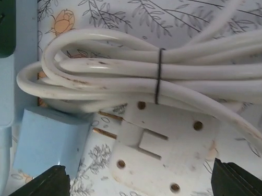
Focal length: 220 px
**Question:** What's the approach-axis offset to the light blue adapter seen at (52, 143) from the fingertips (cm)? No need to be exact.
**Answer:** 4 cm.

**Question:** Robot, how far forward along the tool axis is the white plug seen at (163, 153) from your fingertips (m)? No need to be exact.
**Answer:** 0.04 m.

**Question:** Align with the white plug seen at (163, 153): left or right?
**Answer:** Right.

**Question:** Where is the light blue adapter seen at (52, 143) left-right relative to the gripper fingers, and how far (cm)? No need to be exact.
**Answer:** 6 cm left.

